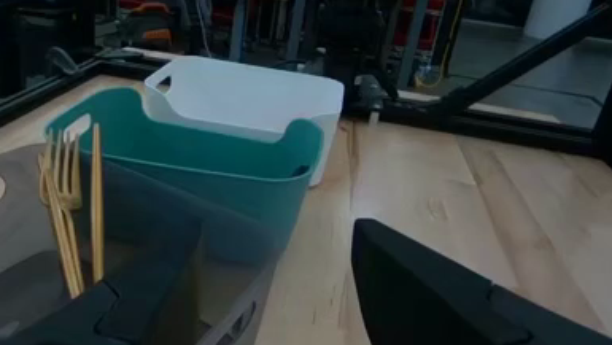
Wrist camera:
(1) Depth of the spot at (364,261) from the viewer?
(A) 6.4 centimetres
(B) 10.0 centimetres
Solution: B
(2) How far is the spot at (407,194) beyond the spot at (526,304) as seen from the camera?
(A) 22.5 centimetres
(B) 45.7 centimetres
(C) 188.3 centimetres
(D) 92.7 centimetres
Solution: B
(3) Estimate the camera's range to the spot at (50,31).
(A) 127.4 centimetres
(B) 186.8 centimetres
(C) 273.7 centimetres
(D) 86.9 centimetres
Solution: C
